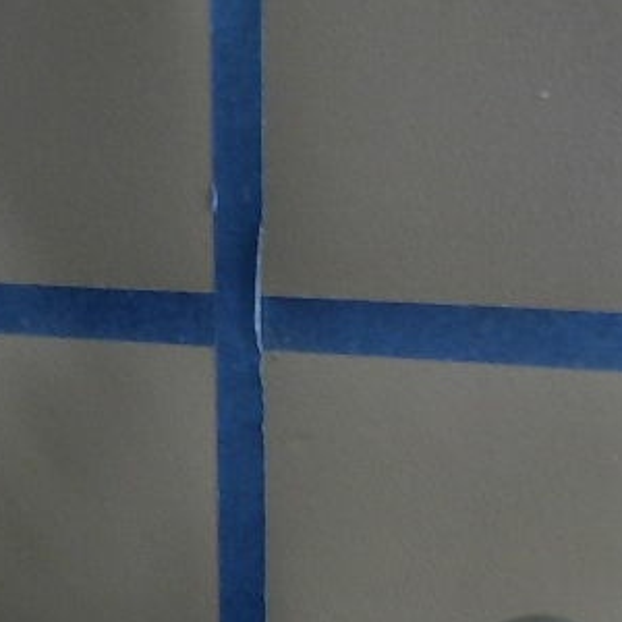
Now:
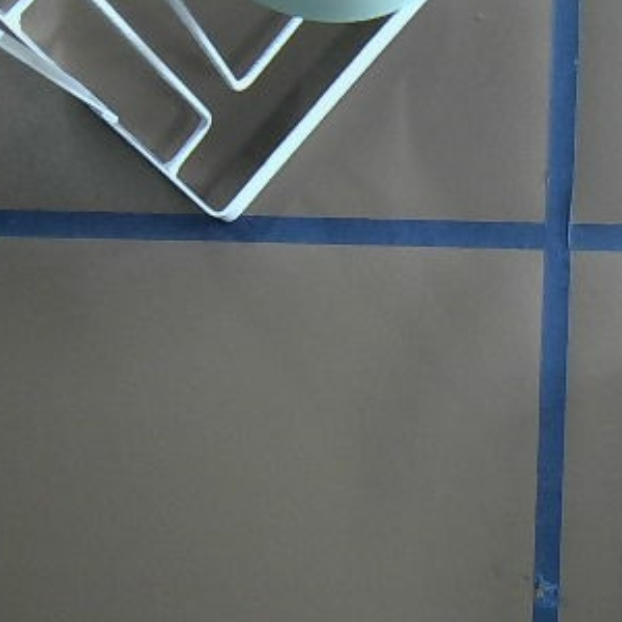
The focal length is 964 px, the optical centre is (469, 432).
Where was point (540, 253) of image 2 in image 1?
[206, 354]
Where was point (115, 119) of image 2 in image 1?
out of view
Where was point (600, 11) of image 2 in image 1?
out of view
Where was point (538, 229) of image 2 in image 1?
[201, 305]
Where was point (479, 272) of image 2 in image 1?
[101, 386]
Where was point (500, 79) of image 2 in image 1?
out of view
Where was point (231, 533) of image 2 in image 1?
out of view
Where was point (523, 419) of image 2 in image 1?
out of view
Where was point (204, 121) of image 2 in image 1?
out of view
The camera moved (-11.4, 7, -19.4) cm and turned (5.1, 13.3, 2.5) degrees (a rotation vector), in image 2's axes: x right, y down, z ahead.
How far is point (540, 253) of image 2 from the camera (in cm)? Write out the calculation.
Same point in image 1: (206, 354)
Lens distortion: small
Corrected for the turn = (206, 354) rotated by (-5.1, -13.3, -2.5) degrees = (-56, 455)
Shift in x = -56 - 540 = -596 px
Pixels from centre = -56 - 469 = -525 px
Depth = (focal length * move right - pixels from centre * move ahead) / shift = (964 * (-11.4) - (-525) * (-19.4)) / (-596) = (-10989.6 - 10185) / (-596) = -21174.6 / (-596) = 35.5 cm
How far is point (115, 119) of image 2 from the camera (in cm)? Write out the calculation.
Same point in image 1: out of view, so can't triangulate
Estimated depth ≈ 34.4 cm
